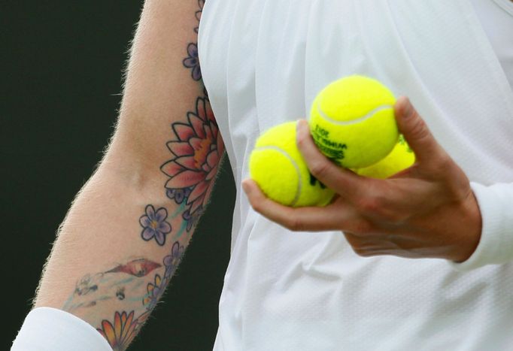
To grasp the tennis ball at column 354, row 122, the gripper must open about 6.7 cm.
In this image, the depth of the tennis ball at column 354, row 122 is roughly 112.3 cm.
